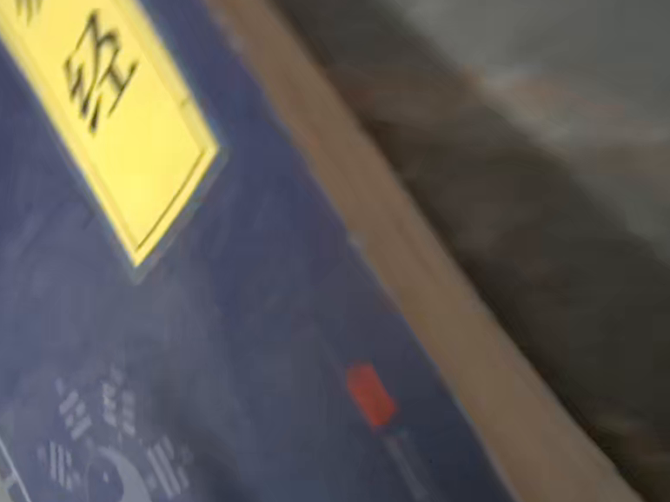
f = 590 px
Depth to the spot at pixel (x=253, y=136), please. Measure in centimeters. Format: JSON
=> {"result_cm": 9.2}
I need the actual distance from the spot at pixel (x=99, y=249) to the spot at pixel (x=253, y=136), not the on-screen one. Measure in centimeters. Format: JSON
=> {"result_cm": 4.0}
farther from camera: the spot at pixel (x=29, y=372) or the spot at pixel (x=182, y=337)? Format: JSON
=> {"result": "spot at pixel (x=29, y=372)"}
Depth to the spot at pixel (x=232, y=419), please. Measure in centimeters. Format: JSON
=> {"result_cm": 10.0}
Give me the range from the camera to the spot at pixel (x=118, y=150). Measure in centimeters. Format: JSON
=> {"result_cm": 10.2}
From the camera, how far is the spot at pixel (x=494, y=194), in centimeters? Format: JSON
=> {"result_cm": 9.3}
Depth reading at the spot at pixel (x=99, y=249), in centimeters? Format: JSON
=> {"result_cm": 10.9}
